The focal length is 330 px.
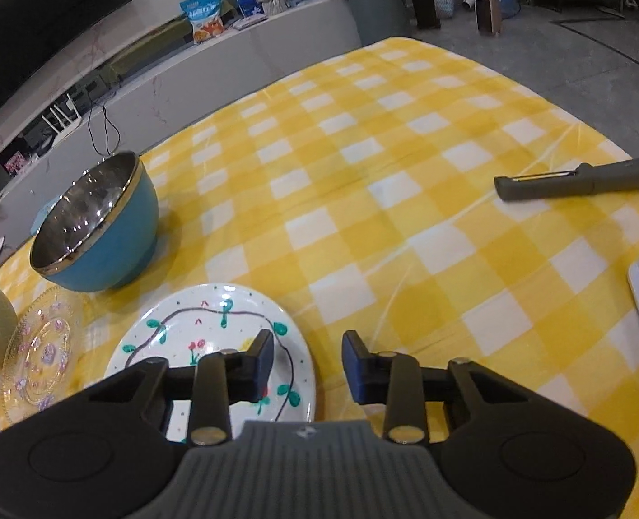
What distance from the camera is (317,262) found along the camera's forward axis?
0.676 ft

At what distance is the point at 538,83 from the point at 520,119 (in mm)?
1067

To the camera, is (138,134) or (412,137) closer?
(412,137)

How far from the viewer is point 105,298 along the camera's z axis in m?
0.247

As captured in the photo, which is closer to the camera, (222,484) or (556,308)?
(222,484)

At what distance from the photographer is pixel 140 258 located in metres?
0.233

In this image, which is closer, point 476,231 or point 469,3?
point 476,231

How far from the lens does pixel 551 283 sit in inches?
5.96

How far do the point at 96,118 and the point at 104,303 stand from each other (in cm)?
142.7

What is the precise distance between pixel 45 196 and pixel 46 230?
63.29 inches

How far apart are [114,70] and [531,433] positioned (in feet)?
6.191

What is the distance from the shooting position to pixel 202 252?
0.243 meters

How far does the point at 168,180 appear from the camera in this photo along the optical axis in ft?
1.069

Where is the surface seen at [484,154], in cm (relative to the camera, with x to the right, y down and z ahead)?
(12.2, -7.7, 22.1)

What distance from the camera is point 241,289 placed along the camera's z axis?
0.634ft

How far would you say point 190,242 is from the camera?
254mm

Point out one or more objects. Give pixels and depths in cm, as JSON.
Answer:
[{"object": "hand-painted white plate", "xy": [210, 338], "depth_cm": 18.8}, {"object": "yellow-checked table", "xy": [404, 180], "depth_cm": 22.7}]

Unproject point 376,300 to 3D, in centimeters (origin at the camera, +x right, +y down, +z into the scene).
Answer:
(3.1, 2.2, 17.9)
